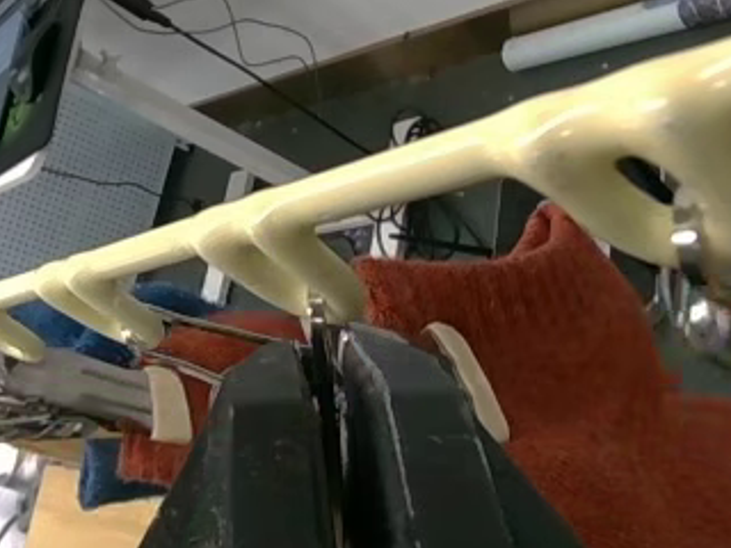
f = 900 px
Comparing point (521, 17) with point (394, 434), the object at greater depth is point (521, 17).
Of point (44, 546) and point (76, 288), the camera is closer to point (76, 288).
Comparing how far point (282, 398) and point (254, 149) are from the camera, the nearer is point (282, 398).
